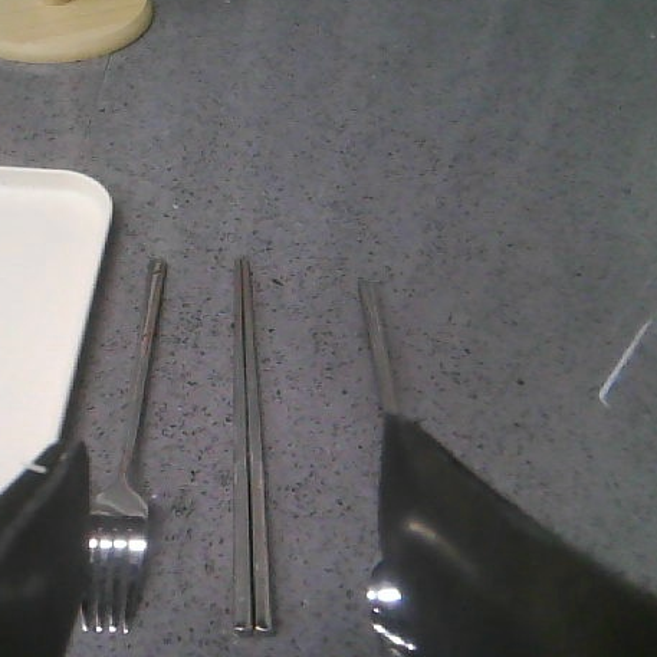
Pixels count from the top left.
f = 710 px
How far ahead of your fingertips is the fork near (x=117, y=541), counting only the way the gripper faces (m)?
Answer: 0.127
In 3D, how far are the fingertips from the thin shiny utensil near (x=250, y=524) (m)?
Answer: 0.176
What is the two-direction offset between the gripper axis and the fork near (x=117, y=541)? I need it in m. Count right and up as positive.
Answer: [-0.046, -0.115]
